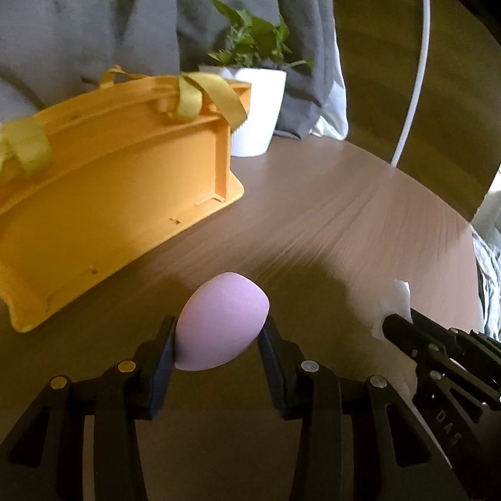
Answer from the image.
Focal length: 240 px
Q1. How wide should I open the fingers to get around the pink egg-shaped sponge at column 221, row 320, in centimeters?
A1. 3.4 cm

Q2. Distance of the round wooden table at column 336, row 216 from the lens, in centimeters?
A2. 27.1 cm

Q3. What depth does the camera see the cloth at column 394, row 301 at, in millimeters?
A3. 137 mm

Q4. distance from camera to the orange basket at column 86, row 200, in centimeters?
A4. 14.7 cm

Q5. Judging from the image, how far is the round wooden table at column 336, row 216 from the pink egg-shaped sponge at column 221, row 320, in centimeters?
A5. 24.2 cm

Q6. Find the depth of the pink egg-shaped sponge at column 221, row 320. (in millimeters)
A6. 98 mm

